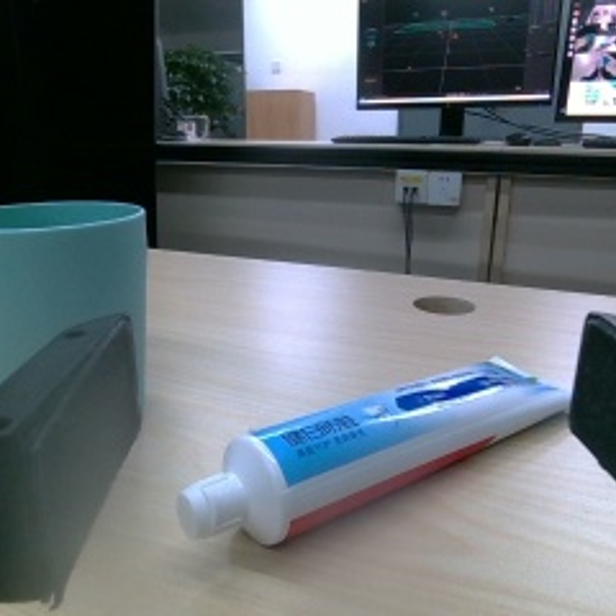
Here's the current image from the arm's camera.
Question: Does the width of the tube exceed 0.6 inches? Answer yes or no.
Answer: yes

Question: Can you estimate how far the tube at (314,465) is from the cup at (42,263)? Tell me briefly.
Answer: Best guess: 5.0 inches.

